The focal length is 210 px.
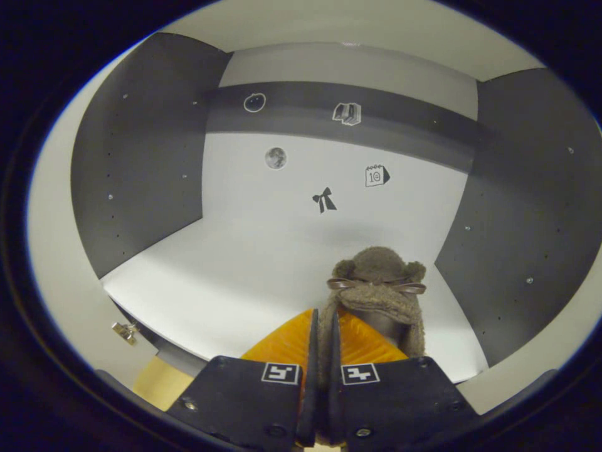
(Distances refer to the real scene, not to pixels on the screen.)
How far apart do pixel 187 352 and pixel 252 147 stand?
0.318 meters

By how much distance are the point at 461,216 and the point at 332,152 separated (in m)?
0.229

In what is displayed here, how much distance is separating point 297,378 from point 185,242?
305 millimetres

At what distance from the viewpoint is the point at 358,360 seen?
0.237 ft

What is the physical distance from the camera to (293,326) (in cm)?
11.4

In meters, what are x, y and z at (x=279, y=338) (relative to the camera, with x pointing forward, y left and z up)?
(0.098, 0.014, -0.072)

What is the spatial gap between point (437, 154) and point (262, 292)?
320mm

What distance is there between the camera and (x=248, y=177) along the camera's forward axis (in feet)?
1.043

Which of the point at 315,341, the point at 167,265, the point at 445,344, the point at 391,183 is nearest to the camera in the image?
the point at 315,341

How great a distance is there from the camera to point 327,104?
0.241m

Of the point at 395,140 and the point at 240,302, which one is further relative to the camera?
the point at 395,140

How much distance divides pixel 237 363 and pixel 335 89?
344mm

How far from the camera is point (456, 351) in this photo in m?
0.120

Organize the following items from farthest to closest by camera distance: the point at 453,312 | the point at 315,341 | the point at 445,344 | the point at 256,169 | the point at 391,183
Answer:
the point at 256,169, the point at 391,183, the point at 453,312, the point at 445,344, the point at 315,341

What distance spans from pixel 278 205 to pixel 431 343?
0.307m

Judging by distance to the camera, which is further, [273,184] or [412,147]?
[273,184]

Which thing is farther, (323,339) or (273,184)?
(273,184)

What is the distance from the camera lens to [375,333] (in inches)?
3.95

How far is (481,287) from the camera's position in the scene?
6.10 inches

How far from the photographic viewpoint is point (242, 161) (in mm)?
308

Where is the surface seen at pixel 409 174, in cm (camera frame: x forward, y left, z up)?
(25.4, -15.7, 8.8)

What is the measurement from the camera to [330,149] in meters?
0.270

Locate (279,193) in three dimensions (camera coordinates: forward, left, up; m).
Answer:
(0.317, 0.034, 0.059)
